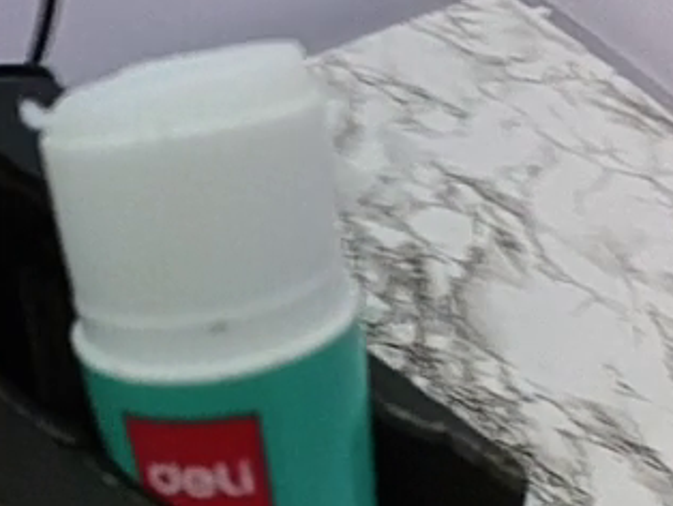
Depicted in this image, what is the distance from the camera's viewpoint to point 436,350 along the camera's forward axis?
471 mm

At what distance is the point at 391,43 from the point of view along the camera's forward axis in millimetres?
710

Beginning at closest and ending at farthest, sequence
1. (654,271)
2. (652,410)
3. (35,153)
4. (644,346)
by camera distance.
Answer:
(35,153), (652,410), (644,346), (654,271)

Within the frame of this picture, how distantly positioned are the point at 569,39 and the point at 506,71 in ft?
0.285

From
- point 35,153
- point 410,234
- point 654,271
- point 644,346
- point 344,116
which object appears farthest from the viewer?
point 344,116

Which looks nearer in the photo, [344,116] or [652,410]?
[652,410]

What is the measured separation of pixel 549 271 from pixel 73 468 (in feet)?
1.596

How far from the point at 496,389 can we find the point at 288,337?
0.422m

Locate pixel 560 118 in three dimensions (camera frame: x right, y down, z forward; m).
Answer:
(0.191, -0.114, 0.607)

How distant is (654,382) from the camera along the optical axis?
433 millimetres

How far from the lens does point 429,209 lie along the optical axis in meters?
0.555

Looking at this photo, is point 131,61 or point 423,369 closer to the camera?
point 423,369

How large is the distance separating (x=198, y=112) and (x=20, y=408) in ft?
0.079

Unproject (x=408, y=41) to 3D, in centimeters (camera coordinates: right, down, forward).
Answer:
(7.3, -20.7, 70.9)

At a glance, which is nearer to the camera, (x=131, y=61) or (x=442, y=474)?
(x=442, y=474)

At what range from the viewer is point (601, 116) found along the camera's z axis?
602mm

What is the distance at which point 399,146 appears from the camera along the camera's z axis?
0.606 metres

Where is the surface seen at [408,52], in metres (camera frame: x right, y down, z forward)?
(0.071, -0.194, 0.699)

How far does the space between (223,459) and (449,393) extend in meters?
0.418

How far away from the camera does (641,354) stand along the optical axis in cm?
44.7

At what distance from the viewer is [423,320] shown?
48.8 cm

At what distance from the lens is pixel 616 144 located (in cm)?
57.7

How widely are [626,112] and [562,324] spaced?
0.777 ft
